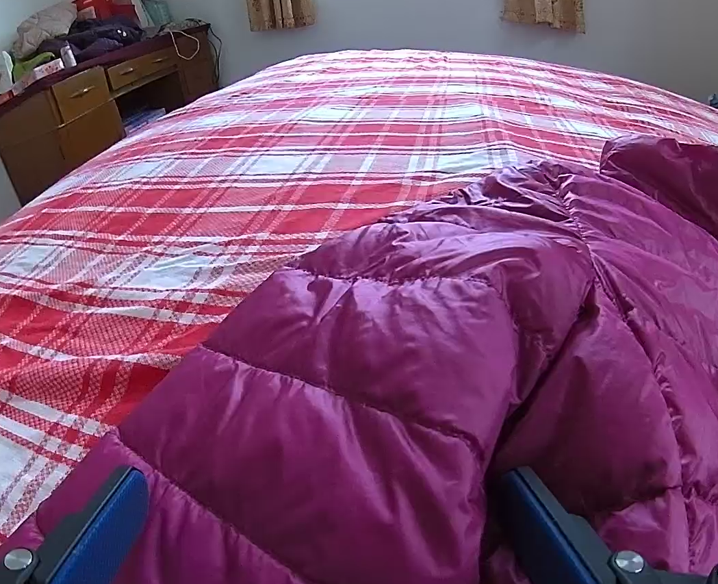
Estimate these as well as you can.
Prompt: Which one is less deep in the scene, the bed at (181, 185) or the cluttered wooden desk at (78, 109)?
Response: The bed.

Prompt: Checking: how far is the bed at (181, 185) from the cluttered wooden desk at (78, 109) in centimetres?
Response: 148.6 cm.

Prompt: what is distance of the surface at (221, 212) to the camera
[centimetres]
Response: 31.9 cm.

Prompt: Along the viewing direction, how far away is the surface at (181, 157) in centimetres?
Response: 44.1 cm.

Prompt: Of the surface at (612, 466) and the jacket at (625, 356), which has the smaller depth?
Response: The surface at (612, 466).

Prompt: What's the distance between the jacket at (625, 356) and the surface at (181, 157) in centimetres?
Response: 46.9 cm.

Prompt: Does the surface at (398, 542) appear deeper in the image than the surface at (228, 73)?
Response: No.

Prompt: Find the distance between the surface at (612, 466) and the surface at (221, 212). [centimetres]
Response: 30.8 cm.

